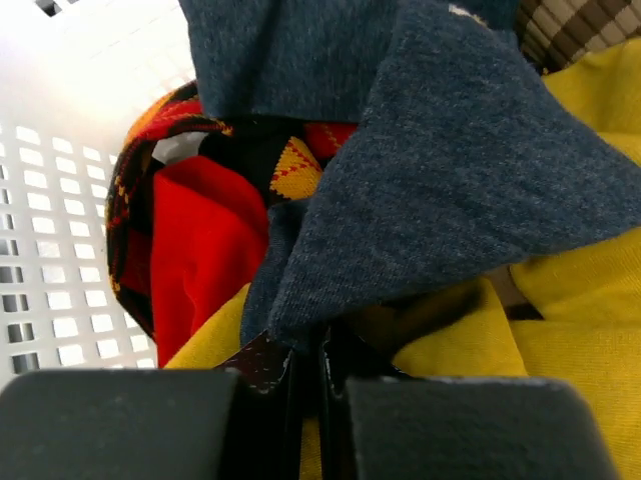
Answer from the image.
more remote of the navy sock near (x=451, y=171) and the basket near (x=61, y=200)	the basket
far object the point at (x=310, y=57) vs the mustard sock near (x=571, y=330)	the point at (x=310, y=57)
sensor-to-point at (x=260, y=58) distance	0.14 metres
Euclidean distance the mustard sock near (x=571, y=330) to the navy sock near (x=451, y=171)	0.05 metres
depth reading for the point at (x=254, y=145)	0.15 metres
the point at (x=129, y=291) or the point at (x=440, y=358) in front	the point at (x=440, y=358)
